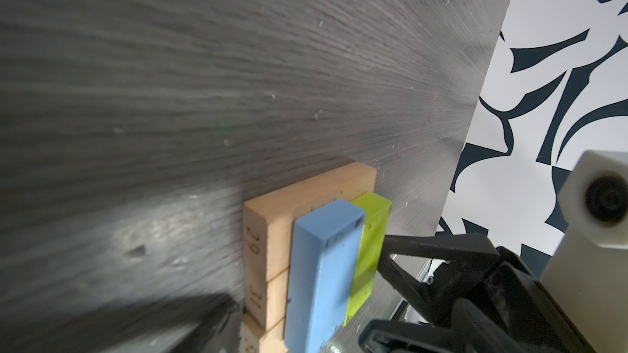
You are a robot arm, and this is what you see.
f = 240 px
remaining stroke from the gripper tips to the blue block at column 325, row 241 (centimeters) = 0.5
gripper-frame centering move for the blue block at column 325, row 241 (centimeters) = left 0.5, up 3.0
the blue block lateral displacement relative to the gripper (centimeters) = left 0.5
